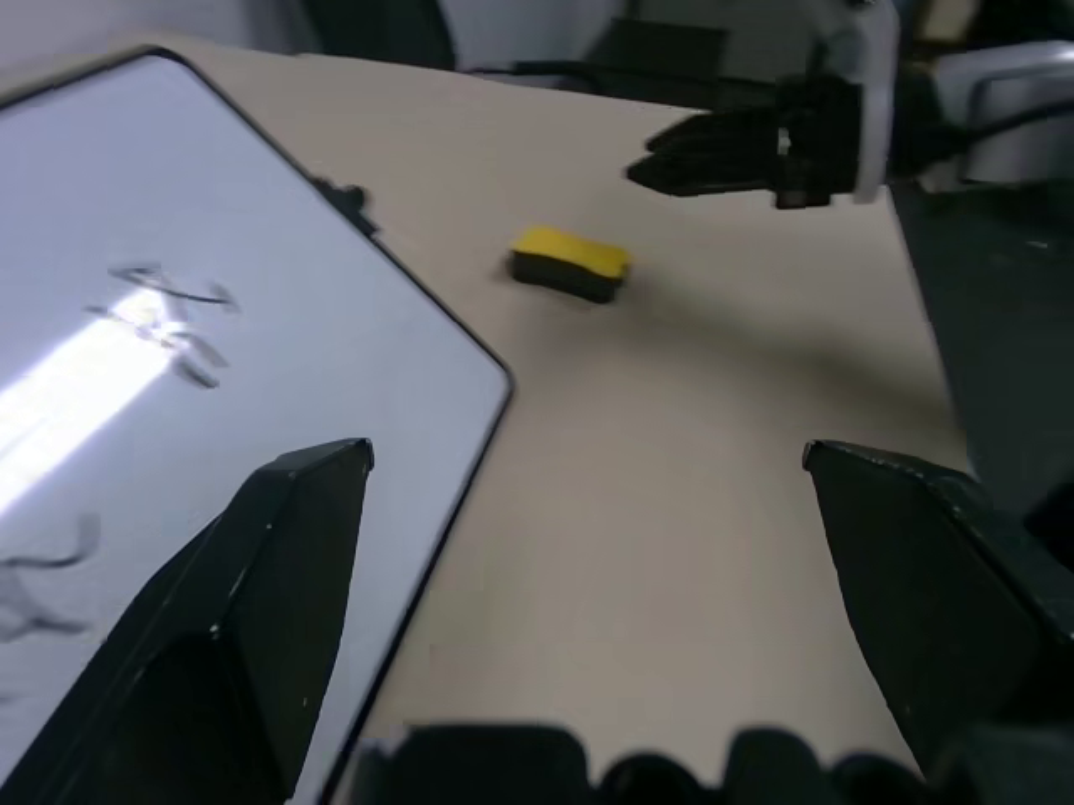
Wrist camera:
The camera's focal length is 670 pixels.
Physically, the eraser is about 0.068 m in length.
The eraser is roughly 0.034 m across.
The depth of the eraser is 0.377 m.
